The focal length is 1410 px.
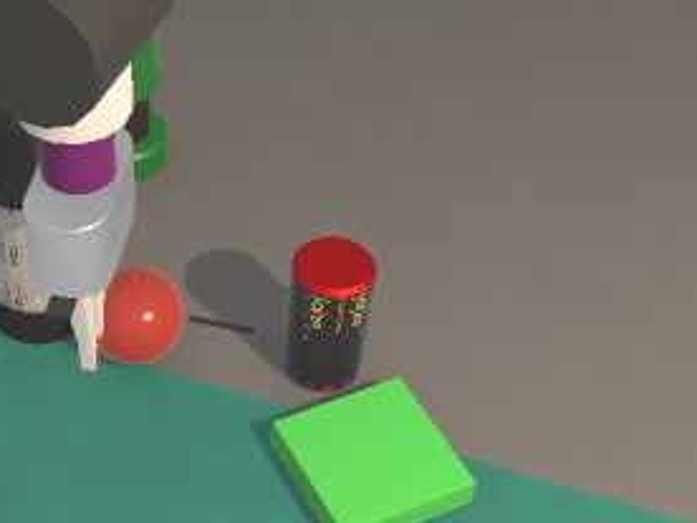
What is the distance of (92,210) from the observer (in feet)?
2.84

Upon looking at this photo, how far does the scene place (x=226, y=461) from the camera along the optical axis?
43.51 inches

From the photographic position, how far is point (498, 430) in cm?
115.8

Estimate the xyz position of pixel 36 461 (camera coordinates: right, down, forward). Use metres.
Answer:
(-0.245, 0.157, 1.085)

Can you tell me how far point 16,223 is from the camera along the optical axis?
1.07 m

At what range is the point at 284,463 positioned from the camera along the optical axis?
3.634ft

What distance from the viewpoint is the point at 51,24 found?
2.444 feet

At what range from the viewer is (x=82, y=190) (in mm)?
870

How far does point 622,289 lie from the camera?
50.69 inches

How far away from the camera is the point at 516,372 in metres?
1.21
